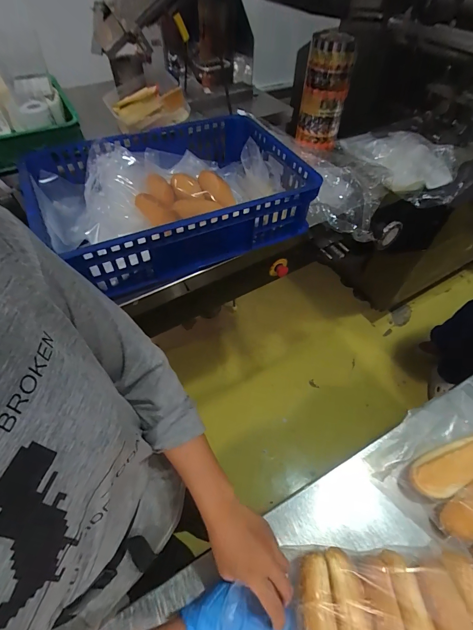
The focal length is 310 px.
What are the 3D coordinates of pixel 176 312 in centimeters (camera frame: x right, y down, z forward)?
(-19.4, -0.9, 101.1)

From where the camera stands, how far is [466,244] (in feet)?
5.045

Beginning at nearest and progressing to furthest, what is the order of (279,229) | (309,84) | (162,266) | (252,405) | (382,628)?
(382,628), (162,266), (279,229), (309,84), (252,405)

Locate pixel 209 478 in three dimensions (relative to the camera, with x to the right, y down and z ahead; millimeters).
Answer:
(-33, 200, 382)

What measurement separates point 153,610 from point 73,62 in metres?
1.202

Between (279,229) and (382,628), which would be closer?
(382,628)

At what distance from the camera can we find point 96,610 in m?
0.343

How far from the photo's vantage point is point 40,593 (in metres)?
0.210

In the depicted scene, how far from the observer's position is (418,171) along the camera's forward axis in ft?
3.055

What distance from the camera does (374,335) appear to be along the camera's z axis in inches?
67.13

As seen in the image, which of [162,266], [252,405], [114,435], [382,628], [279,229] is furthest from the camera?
[252,405]

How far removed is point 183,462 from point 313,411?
1.197 metres

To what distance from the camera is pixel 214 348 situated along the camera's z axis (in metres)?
1.647

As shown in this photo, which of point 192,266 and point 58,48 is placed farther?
point 58,48

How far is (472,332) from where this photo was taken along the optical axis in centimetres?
142.9

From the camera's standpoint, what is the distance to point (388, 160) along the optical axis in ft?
3.176

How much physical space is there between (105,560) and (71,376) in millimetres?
224

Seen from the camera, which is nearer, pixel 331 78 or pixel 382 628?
pixel 382 628

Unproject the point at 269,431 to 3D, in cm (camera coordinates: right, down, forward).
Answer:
(15.2, 53.4, 143.3)

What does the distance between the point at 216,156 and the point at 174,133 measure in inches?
6.61

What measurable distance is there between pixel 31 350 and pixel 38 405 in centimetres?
3.5

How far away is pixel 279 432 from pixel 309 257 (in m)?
0.833

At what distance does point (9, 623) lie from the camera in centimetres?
19.0
